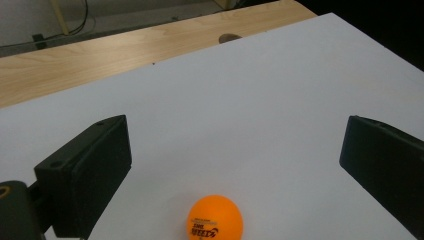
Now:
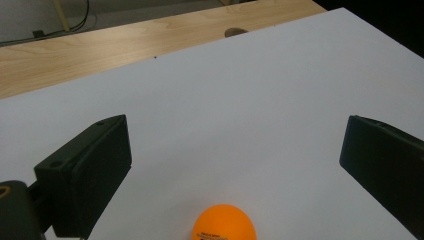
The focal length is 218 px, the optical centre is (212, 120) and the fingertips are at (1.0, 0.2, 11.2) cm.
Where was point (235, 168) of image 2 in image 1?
[228, 164]
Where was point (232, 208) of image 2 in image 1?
[223, 198]
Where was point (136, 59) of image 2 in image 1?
[136, 65]
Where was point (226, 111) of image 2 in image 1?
[220, 113]
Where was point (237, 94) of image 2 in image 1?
[230, 97]
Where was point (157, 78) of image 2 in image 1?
[155, 83]
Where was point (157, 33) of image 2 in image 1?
[155, 40]
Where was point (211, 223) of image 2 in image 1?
[203, 210]
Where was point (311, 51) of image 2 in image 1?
[301, 55]
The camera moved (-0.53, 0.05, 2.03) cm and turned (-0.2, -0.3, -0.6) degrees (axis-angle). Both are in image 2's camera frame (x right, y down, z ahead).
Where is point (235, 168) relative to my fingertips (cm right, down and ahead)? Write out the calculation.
In image 1: (228, 164)
Lens distortion: small
Without the rotation = (228, 164) rotated by (0.2, 0.3, 0.6) degrees = (229, 163)
Shift in x = 229 - 235 = -6 px, too small to triangulate
Depth ≈ 18.6 cm
Right of the camera = (x - centre x) × depth / focal length = (235 - 212) × 18.6 / 218 = 2.0 cm
Down from the camera = (y - centre y) × depth / focal length = (168 - 120) × 18.6 / 218 = 4.1 cm
From the fingertips = (right, down, depth) - fingertips = (2.0, 4.1, 18.6) - (1.0, 0.2, 11.2) = (1.0, 3.9, 7.4) cm
If I closed now, would that point be between the fingertips? no
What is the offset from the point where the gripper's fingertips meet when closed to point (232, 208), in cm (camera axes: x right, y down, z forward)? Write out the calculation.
In image 1: (223, 198)
Lens distortion: small
Without the rotation = (223, 198) rotated by (0.2, 0.3, 0.6) degrees = (223, 197)
Shift in y = 197 - 208 = -11 px
Pixels from centre = 197 - 120 = 77 px
Depth = (focal length × move down - pixels from centre × move ahead) / shift = (218 × 0.05 - 77 × 2.03) / (-11) = (10.9 - 156.31) / (-11) = -145.41 / (-11) = 13.2 cm
Right of the camera = (x - centre x) × depth / focal length = (232 - 212) × 13.2 / 218 = 1.2 cm
Down from the camera = (y - centre y) × depth / focal length = (208 - 120) × 13.2 / 218 = 5.3 cm
From the fingertips = (right, down, depth) - fingertips = (1.2, 5.3, 13.2) - (1.0, 0.2, 11.2) = (0.2, 5.1, 2.0) cm
If I closed now, would that point be between the fingertips? no
